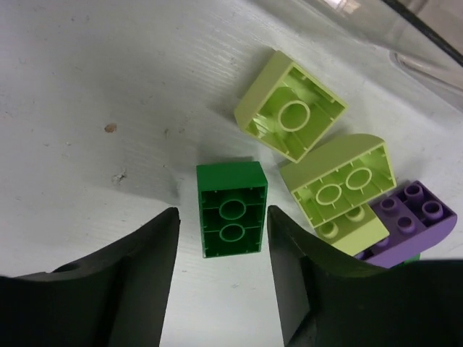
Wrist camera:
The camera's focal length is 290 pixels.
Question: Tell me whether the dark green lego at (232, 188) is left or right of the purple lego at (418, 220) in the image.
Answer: Left.

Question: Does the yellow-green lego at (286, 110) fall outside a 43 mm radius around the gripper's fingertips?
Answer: Yes.

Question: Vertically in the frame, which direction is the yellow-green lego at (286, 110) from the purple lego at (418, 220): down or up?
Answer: Up.

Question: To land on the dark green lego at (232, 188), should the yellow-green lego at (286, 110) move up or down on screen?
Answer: Down.

